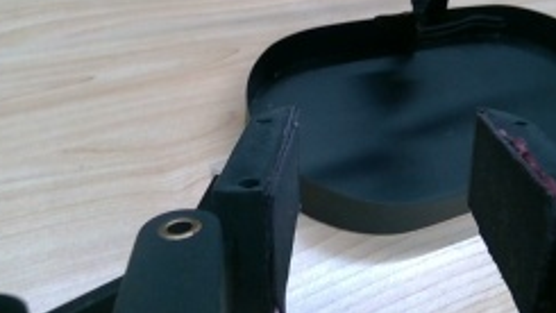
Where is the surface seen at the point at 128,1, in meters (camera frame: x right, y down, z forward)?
(-0.114, -0.120, 0.386)

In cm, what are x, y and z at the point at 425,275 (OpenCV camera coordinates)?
(7.7, 6.2, 25.5)

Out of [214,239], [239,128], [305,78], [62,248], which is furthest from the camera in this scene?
[305,78]

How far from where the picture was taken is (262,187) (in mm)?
76

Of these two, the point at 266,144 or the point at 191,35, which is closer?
the point at 266,144

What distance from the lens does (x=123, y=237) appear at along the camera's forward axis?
25.7 cm

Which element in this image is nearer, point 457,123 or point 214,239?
point 214,239

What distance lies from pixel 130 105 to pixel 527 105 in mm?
278

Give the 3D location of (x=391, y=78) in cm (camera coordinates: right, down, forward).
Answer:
(8.3, -5.7, 35.1)

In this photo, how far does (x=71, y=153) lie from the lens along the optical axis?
0.944ft

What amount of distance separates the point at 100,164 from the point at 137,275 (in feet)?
0.767

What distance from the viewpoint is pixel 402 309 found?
0.794 ft

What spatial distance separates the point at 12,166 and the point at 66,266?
7.1 centimetres

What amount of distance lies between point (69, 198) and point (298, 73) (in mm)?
163

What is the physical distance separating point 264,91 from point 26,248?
159 mm

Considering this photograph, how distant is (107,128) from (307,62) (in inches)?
5.43

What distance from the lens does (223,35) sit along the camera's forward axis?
370mm

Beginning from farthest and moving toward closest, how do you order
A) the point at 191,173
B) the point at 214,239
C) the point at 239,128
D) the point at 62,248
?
the point at 239,128 > the point at 191,173 > the point at 62,248 > the point at 214,239

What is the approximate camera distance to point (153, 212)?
0.876 feet

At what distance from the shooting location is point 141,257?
0.067m

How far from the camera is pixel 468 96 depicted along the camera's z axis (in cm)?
34.7

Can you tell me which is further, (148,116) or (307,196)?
(148,116)

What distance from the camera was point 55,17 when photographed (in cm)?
36.5
